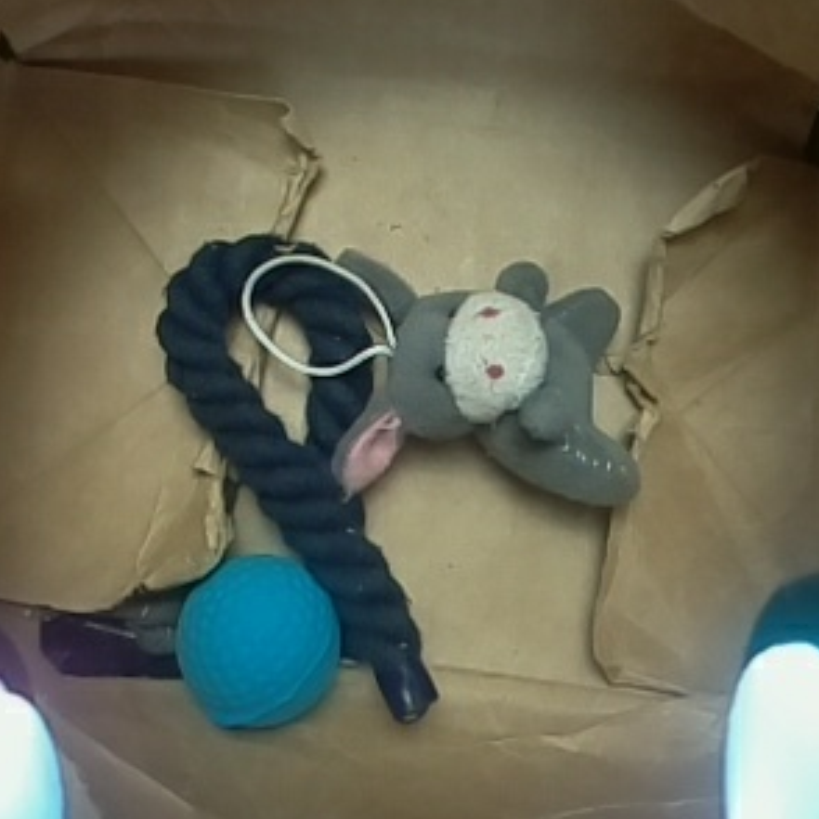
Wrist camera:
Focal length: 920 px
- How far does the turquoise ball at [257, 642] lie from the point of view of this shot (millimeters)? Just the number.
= 211
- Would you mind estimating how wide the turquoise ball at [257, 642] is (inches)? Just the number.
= 1.5
